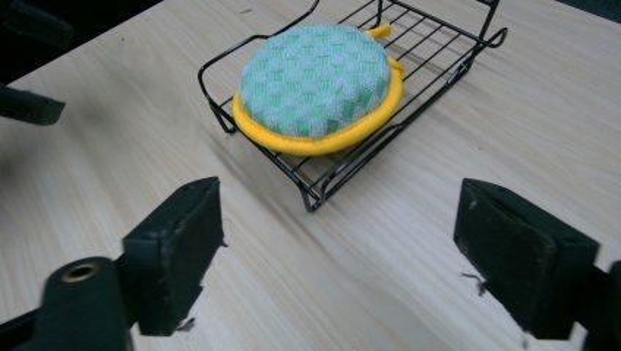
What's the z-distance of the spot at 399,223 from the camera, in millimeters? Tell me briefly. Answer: From the viewpoint of this photo, the spot at 399,223 is 222mm away.
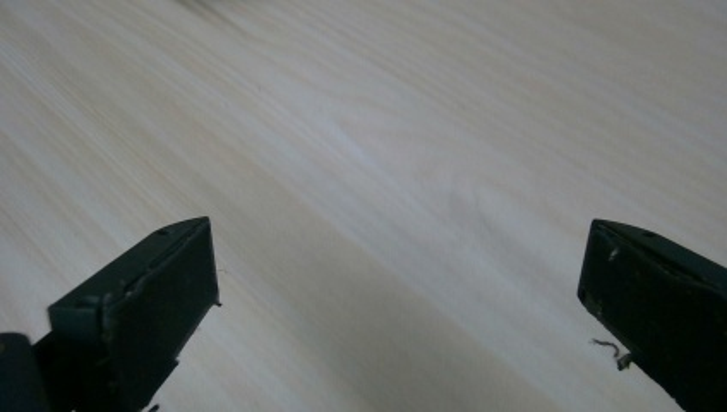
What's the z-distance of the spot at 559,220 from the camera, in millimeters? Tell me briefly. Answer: From the viewpoint of this photo, the spot at 559,220 is 203mm away.
